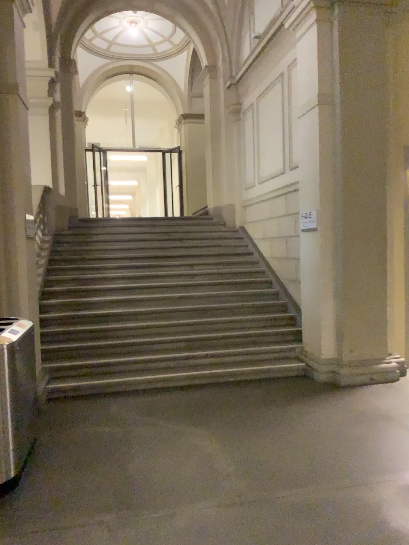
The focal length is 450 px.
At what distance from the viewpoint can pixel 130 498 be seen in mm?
2850

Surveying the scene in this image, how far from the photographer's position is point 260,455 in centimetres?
336

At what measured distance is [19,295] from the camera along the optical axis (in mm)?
4516

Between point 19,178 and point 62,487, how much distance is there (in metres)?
2.92

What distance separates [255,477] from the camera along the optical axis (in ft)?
10.0

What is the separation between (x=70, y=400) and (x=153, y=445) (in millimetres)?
1451

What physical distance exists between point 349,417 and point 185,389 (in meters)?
1.72

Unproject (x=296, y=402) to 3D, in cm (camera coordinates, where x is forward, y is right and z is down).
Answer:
(442, 88, 128)

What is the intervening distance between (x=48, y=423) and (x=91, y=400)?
0.62m

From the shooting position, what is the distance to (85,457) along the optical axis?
3398mm

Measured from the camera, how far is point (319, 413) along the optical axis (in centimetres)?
412

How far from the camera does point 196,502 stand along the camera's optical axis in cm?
279

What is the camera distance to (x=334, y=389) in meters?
4.75

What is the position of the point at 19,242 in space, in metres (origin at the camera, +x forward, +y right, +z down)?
(4.47, -1.84, -0.28)

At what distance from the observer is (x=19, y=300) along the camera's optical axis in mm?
4523

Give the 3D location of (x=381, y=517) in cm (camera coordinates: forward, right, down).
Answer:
(258, 100, 140)

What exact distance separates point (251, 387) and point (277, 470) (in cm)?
179
